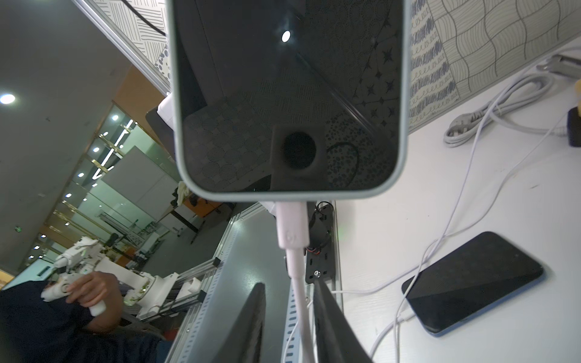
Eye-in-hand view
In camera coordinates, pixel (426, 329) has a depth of 26.4 centimetres.
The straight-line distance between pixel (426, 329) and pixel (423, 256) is 9.7 centimetres.
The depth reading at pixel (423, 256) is 32.4 centimetres.
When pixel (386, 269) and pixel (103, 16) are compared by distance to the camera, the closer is pixel (386, 269).
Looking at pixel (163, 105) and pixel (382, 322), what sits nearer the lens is pixel (382, 322).
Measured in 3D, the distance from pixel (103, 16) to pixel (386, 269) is 91.9 centimetres.
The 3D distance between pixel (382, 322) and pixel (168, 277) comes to 92.1 centimetres.
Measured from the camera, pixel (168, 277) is 89.9 centimetres away.
